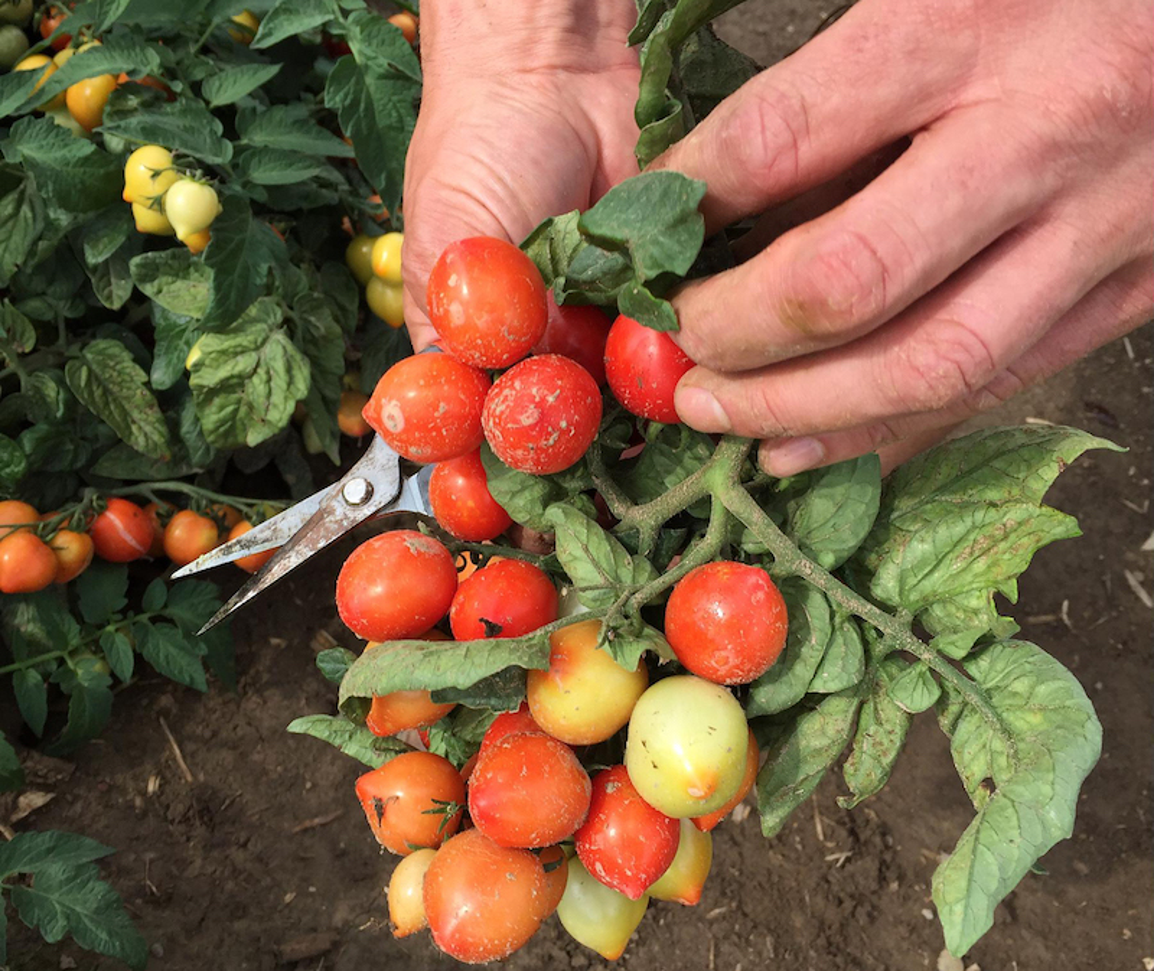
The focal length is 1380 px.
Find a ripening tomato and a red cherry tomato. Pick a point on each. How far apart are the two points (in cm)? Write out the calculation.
Ripening tomato: pixel (687, 746), depth ~ 30.6 cm
Red cherry tomato: pixel (483, 898), depth ~ 32.2 cm
Difference in the image plane ~ 6.0 cm
Depth difference = 32.2 - 30.6 = 1.6 cm
Total distance = sqrt(difference in the image plane**2 + depth difference**2) = sqrt(6.0**2 + 1.6**2) = 6.2 cm
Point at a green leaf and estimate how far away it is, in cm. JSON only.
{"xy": [1014, 781], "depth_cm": 31.5}
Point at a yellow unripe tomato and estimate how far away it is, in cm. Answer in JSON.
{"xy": [583, 687], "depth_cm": 31.7}
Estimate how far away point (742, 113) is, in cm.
28.6
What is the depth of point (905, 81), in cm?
28.1
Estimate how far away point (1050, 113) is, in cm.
28.1
